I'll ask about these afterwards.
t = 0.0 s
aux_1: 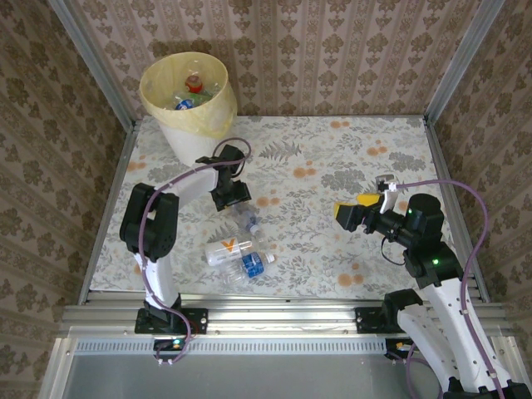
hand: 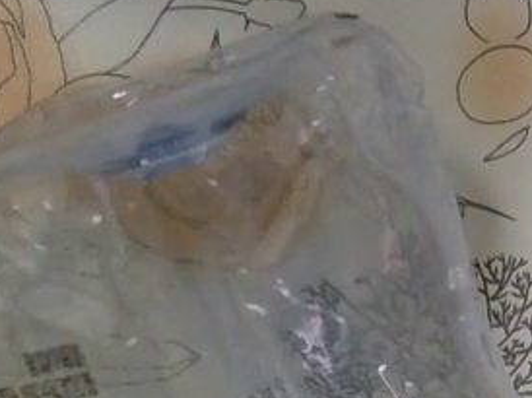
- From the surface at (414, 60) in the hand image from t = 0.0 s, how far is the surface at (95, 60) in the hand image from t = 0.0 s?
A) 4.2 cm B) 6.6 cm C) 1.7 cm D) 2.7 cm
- A
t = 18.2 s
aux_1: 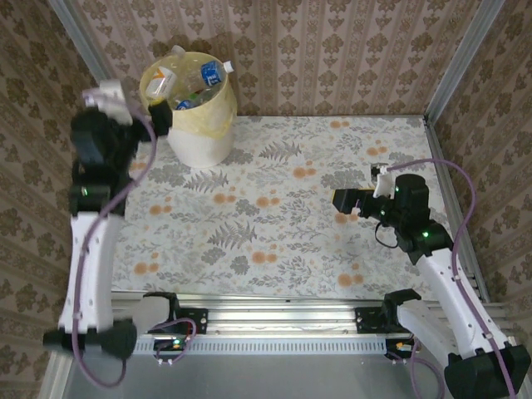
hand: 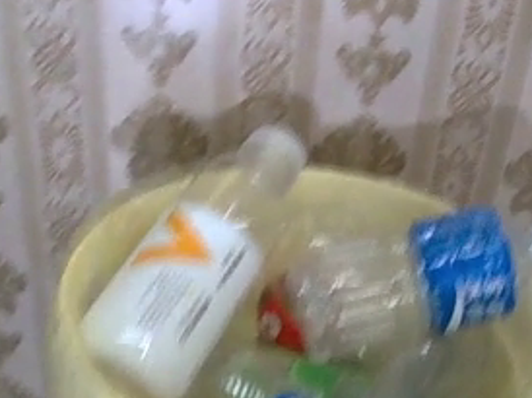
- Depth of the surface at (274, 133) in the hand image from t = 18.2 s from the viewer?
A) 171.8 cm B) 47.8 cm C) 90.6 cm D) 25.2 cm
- B
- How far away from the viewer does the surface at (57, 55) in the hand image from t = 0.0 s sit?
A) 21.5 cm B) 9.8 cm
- B
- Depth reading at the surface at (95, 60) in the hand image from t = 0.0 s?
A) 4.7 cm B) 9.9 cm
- B
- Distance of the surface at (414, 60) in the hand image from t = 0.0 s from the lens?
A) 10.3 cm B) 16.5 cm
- A
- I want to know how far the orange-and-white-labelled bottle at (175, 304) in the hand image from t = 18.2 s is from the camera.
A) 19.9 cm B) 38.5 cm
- B
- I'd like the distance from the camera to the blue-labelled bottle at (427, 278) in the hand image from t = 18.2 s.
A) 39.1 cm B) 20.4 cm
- A
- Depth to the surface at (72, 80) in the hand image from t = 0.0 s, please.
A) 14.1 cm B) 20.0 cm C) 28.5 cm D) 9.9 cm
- D
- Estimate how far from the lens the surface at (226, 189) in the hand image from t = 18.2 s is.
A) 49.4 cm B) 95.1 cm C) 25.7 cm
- A
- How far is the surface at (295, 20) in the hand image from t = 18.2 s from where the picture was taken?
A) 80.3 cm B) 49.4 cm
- B
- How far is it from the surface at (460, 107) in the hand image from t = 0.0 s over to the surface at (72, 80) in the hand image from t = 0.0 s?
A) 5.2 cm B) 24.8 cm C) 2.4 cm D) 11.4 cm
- A
